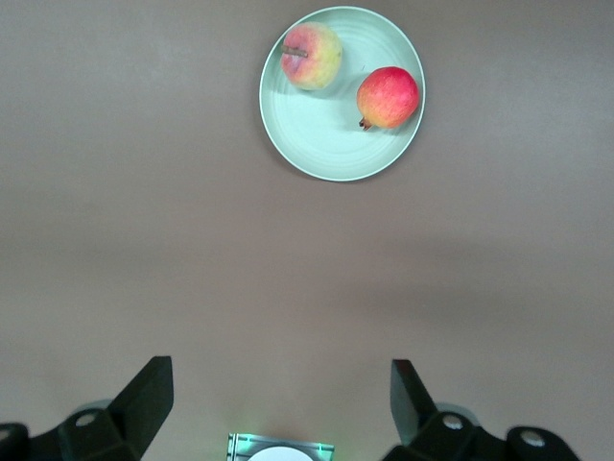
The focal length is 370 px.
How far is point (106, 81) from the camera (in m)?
0.523
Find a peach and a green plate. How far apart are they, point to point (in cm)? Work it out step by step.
Peach: at (312, 47), depth ≈ 45.4 cm
Green plate: at (312, 127), depth ≈ 53.3 cm
Gap in the image plane ≈ 7.6 cm
Depth gap = 53.3 - 45.4 = 7.9 cm
Total distance = √(gap in the image plane² + depth gap²) = √(7.6² + 7.9²) = 11.0 cm
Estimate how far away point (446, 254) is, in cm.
58.1
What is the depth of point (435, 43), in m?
0.508
